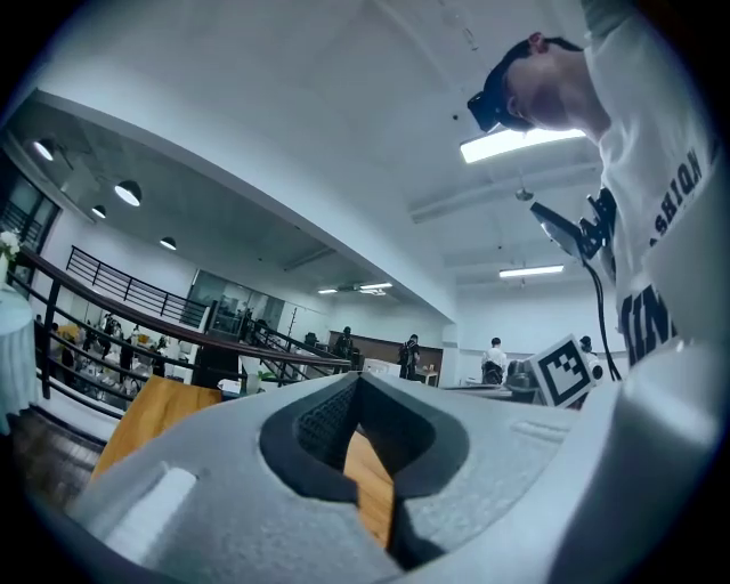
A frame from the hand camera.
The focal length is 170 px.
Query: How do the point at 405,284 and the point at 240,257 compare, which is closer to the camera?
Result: The closer one is the point at 405,284.
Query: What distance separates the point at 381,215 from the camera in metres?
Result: The depth is 2.33 meters.
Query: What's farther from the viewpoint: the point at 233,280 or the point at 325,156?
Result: Looks like the point at 233,280.
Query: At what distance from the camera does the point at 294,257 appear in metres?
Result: Approximately 5.60 meters.
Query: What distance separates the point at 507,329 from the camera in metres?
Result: That's 3.44 meters.
